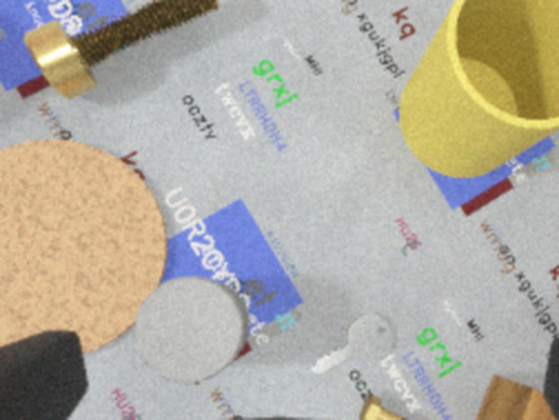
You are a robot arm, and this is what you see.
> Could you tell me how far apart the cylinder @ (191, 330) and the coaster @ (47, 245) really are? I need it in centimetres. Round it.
9 centimetres
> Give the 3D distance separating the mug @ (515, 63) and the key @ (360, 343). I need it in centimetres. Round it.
16 centimetres
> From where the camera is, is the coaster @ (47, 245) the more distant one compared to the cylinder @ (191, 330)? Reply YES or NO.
YES
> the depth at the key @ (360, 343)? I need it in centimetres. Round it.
23 centimetres
